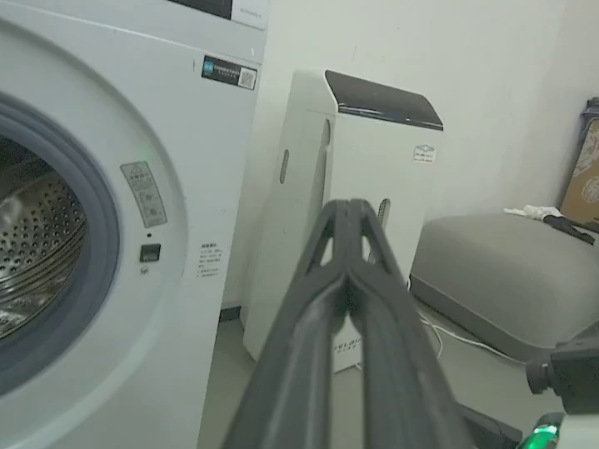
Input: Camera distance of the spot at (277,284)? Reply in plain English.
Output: The scene depth at the spot at (277,284) is 98.8 cm.
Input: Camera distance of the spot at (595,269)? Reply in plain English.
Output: The scene depth at the spot at (595,269) is 121.1 cm.
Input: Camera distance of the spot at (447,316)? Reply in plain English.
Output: The scene depth at the spot at (447,316) is 142.4 cm.
